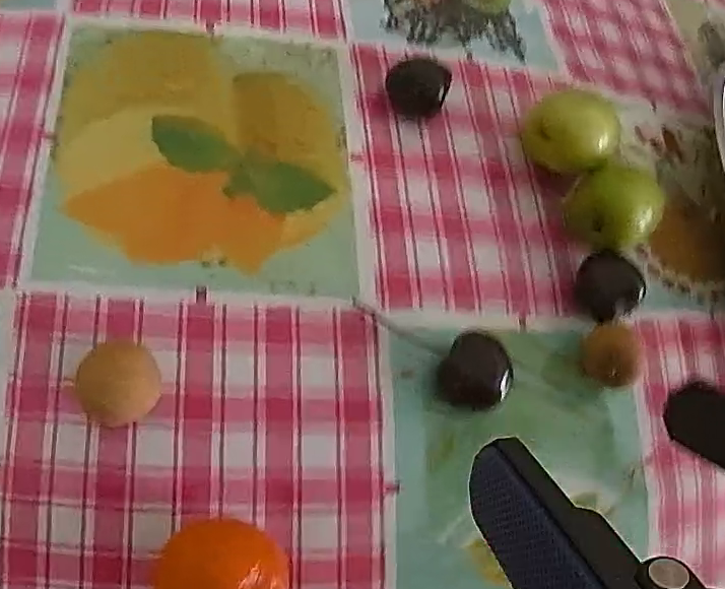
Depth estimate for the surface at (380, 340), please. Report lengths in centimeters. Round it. 22cm.
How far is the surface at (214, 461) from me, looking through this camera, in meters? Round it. 0.19m.
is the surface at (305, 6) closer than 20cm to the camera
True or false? False.
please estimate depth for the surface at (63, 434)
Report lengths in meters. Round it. 0.17m.
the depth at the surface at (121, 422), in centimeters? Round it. 17cm.
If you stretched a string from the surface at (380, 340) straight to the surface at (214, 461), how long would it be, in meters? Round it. 0.07m.
